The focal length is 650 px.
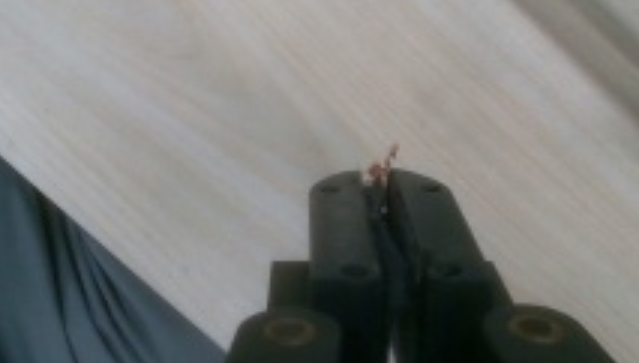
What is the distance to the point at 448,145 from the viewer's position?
0.551 feet

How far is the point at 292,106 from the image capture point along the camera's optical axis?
0.171 meters

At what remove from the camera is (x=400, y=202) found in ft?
0.332

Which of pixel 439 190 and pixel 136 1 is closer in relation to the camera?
pixel 439 190

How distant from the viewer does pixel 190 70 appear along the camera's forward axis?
0.566ft

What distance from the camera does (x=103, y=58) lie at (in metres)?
0.175

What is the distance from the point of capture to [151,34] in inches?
6.77

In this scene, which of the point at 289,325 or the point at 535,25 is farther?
the point at 535,25

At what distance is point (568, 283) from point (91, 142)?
13.5cm

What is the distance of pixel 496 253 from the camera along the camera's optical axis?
173 mm

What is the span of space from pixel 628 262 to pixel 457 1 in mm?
80

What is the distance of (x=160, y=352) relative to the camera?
0.765 ft

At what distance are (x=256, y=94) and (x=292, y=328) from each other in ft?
0.352

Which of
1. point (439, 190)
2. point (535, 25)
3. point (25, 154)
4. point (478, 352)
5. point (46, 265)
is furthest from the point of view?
point (46, 265)

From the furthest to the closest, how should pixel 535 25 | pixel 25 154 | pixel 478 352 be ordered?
pixel 25 154 > pixel 535 25 > pixel 478 352

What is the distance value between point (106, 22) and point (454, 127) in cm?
9.6

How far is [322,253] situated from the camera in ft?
0.278

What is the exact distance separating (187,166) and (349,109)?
4.7 centimetres

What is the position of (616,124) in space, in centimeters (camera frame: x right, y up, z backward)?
(7.3, 1.4, -16.1)

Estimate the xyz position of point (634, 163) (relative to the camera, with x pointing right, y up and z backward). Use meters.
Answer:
(0.078, 0.005, -0.162)

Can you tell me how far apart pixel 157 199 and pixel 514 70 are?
0.101 metres

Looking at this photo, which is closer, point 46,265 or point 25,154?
point 25,154

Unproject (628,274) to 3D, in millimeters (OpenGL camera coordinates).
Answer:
(80, -24, -169)
